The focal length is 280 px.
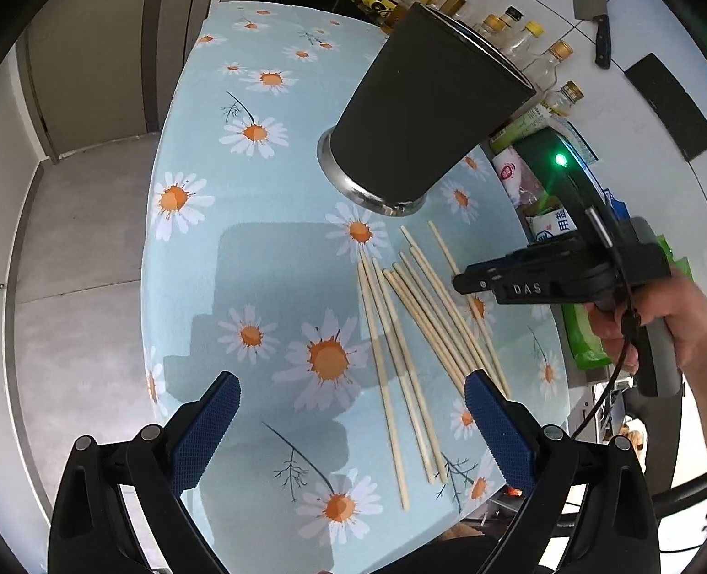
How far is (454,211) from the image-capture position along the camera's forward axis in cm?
28.7

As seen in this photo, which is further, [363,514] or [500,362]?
[500,362]

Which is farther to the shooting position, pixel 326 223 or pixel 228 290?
pixel 326 223

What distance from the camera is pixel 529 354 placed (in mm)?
271

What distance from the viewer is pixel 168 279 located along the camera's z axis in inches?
6.01

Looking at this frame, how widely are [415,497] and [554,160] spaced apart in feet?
0.798

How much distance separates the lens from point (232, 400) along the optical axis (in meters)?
0.099

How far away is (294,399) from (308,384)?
0.52 inches

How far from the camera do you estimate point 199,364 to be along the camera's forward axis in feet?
0.478

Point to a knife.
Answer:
(601, 25)

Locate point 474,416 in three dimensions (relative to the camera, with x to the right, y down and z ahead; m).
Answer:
(0.049, 0.052, 0.097)

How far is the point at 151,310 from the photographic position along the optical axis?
143 millimetres

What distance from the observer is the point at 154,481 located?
4.3 centimetres

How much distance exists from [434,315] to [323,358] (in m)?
0.104

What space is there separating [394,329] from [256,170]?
165 millimetres

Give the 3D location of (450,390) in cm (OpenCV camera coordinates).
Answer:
(7.9, 8.4, 21.0)

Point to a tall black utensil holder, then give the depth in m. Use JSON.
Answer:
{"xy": [427, 114], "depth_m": 0.153}

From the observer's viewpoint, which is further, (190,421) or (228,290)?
(228,290)

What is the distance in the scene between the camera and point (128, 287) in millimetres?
834

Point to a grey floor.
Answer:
[79,264]
